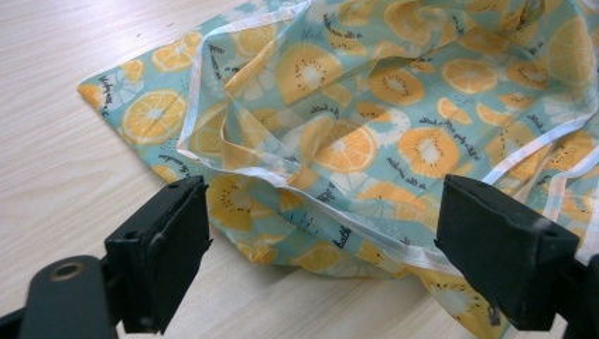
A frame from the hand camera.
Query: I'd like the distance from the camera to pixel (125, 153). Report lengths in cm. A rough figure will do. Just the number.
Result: 23
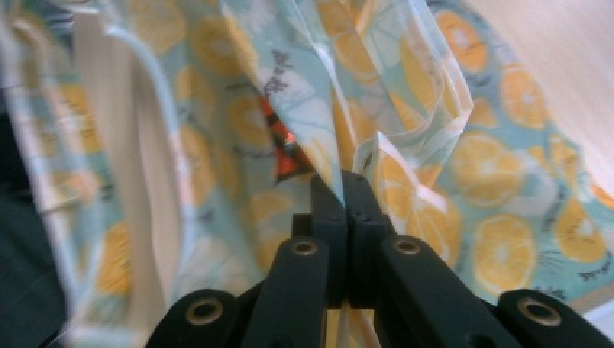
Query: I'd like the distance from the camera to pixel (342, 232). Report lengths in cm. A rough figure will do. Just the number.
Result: 8
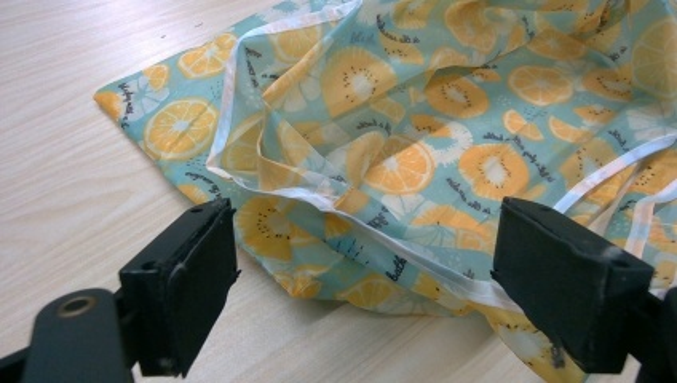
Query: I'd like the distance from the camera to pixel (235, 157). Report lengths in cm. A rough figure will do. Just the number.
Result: 19
